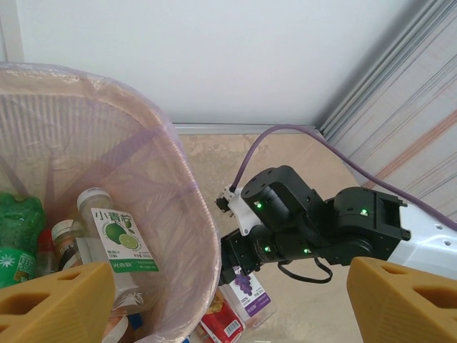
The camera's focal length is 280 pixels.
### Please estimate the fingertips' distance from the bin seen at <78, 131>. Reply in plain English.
approx 27.2 centimetres

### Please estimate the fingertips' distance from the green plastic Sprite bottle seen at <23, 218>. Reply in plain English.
approx 29.7 centimetres

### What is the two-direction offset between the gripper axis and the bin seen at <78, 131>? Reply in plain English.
Go 16.2 centimetres left and 2.3 centimetres down.

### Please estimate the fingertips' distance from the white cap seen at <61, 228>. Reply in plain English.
approx 30.2 centimetres

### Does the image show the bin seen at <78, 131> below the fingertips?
No.

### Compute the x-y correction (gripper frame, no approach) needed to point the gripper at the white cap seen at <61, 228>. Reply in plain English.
You'd move 19.5 centimetres left and 13.2 centimetres down.

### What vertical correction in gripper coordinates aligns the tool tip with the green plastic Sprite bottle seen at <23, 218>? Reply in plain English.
Move 10.4 centimetres down.

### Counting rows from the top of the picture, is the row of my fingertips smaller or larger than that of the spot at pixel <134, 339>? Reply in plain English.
The row number is smaller for the fingertips.

